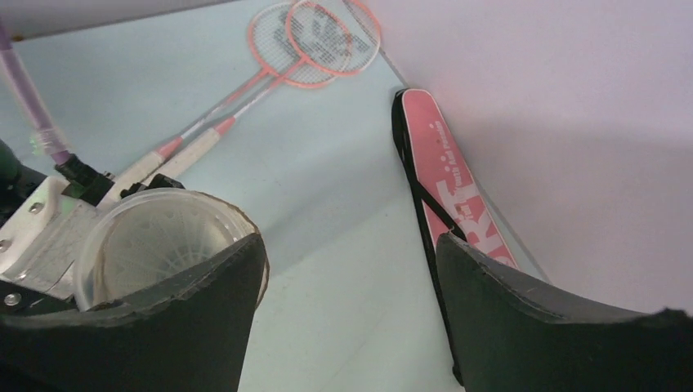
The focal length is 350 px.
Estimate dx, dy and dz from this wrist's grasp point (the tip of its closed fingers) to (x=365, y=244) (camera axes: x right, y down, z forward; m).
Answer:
(0.030, 0.068, 0.480)

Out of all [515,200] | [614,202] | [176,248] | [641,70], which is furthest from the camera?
[515,200]

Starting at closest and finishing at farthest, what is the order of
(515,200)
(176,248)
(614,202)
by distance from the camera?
(176,248) < (614,202) < (515,200)

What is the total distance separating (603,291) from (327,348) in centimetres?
58.7

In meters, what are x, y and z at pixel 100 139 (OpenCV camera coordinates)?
(-0.366, -0.084, 0.511)

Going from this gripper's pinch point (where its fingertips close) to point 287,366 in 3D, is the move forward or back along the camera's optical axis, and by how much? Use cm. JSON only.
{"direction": "forward", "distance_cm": 36.0}

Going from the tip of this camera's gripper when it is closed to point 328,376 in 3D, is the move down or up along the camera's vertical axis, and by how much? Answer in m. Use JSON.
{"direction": "down", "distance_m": 0.253}

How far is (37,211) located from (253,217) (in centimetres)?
40.4

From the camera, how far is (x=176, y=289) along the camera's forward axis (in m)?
0.087

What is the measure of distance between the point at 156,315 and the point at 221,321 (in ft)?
0.113

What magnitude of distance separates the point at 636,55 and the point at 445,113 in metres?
0.352

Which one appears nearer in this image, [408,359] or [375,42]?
[408,359]

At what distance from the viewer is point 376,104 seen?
0.759 meters

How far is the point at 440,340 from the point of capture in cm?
62.2

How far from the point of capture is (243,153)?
1.954 ft

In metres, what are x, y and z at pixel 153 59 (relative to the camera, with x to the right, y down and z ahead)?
(-0.332, -0.232, 0.589)

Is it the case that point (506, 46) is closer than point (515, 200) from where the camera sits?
Yes

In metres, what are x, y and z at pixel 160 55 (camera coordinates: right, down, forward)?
(-0.324, -0.242, 0.597)

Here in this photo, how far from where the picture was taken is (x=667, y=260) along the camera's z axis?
60.6 centimetres

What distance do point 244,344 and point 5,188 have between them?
19.5cm

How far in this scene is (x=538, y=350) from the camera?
68 mm

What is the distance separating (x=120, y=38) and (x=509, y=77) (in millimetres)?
689

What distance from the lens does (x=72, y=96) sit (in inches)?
20.37

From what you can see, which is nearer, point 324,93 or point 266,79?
point 266,79

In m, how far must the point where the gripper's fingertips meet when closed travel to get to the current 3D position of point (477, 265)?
0.061

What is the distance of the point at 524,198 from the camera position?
0.753 m

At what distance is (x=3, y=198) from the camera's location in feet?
0.678
